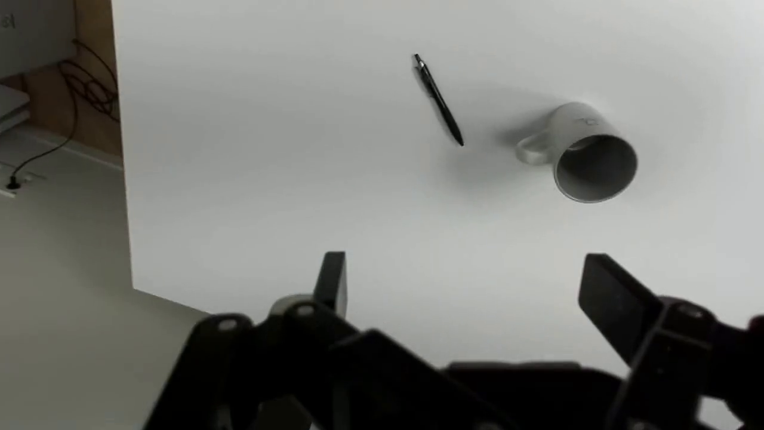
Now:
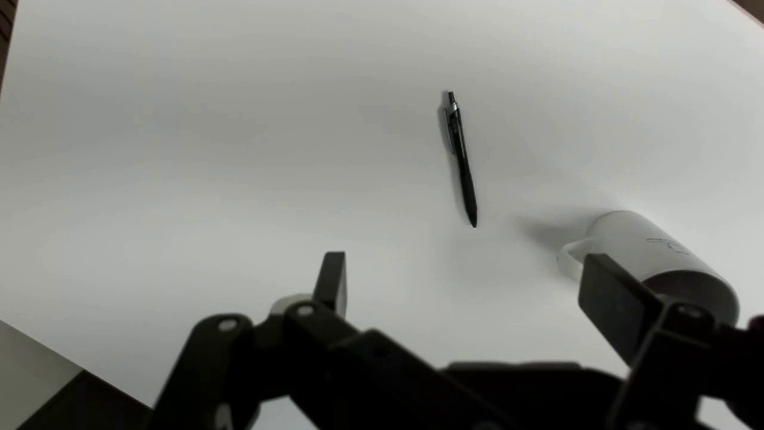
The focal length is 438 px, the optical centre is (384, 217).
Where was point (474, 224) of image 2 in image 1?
[461, 144]
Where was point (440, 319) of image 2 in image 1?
[459, 221]
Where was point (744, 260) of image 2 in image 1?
[674, 114]
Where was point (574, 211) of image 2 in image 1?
[532, 114]
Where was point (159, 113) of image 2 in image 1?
[223, 127]
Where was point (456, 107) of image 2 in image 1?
[423, 64]
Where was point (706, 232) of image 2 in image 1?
[638, 101]
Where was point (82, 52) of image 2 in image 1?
[163, 100]
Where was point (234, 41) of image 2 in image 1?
[258, 62]
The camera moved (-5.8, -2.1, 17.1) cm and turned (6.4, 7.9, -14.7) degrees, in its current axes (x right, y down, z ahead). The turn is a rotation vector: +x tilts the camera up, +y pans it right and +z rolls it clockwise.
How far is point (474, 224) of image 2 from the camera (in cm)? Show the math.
In image 1: (461, 144)
Lens distortion: small
With the camera's turn undone = (461, 144) rotated by (-6.4, -7.9, 14.7) degrees = (409, 208)
Shift in x = 409 - 474 = -65 px
Pixels from centre = 409 - 384 = 25 px
Depth = (focal length * move right - pixels from centre * move ahead) / shift = (438 * (-5.8) - 25 * 17.1) / (-65) = (-2540.4 - 427.5) / (-65) = -2967.9 / (-65) = 45.7 cm
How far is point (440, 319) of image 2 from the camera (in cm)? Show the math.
In image 1: (459, 221)
Lens distortion: small
With the camera's turn undone = (459, 221) rotated by (-6.4, -7.9, 14.7) degrees = (389, 281)
Shift in x = 389 - 440 = -51 px
Pixels from centre = 389 - 384 = 5 px
Depth = (focal length * move right - pixels from centre * move ahead) / shift = (438 * (-5.8) - 5 * 17.1) / (-51) = (-2540.4 - 85.5) / (-51) = -2625.9 / (-51) = 51.5 cm
